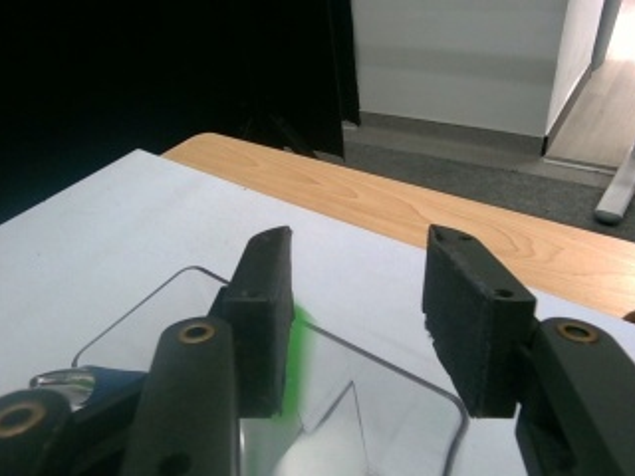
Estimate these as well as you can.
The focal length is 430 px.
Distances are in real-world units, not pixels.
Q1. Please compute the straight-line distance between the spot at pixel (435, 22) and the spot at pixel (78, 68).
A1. Approximately 1.145 m

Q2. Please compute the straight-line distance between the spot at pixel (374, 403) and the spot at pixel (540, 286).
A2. Approximately 0.154 m

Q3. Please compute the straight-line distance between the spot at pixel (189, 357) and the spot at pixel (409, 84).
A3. Approximately 1.789 m

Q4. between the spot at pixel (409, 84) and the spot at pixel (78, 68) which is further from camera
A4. The spot at pixel (409, 84)

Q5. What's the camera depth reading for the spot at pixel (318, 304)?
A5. Approximately 0.296 m

